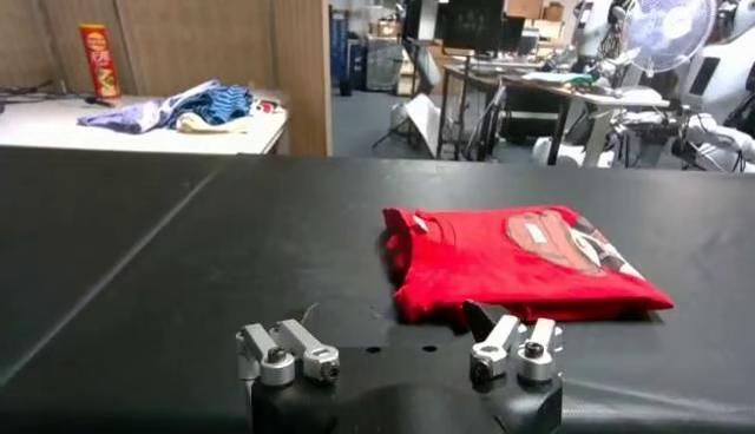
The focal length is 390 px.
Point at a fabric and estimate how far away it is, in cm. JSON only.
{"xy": [527, 260], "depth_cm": 41.4}
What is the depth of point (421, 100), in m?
3.526
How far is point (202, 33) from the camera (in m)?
1.343
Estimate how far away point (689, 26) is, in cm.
149.0
